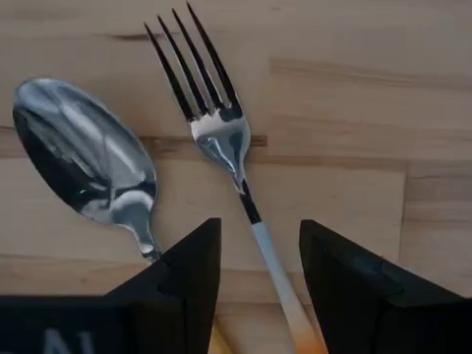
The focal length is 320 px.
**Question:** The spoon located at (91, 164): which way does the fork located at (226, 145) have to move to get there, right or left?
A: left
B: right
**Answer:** A

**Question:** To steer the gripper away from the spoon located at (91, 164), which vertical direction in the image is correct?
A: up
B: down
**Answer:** B

